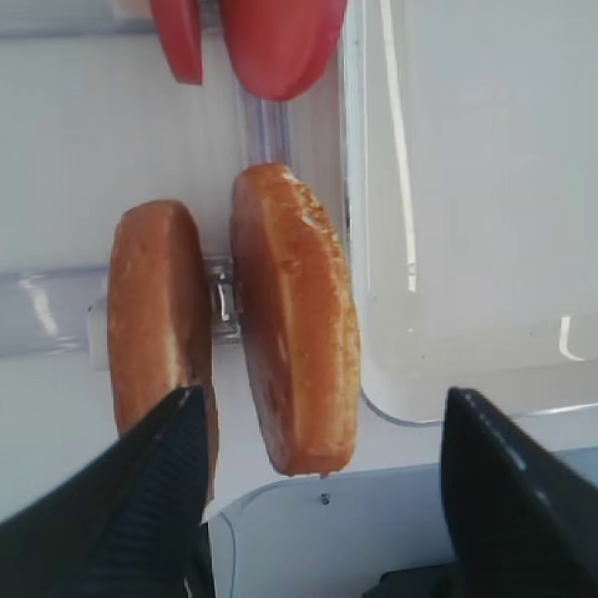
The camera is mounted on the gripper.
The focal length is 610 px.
1. To aim straight at the tomato slices at 280,37, how far up or down in the tool frame should the gripper travel?
Options: 7 cm down | 7 cm up
7 cm up
2. Along the approach axis only, how far from the fingertips to the tomato slices at 280,37?
Options: 7 cm | 4 cm
7 cm
3. Determine whether the tomato slices at 280,37 is positioned to the right of the gripper in the frame.
Options: No | Yes
No
